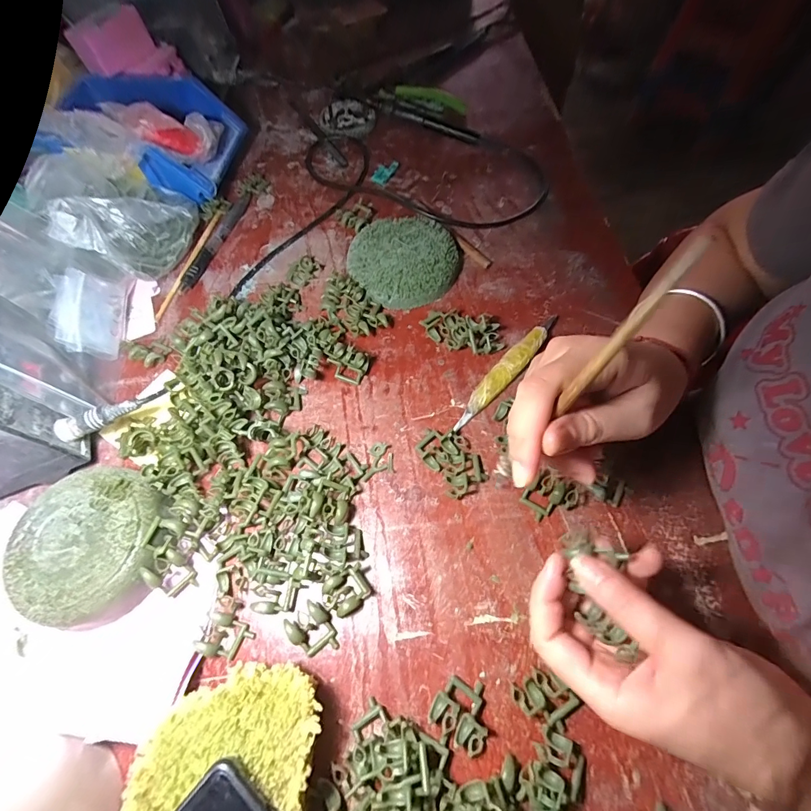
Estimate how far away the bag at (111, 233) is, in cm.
40.9
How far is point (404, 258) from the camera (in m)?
0.39
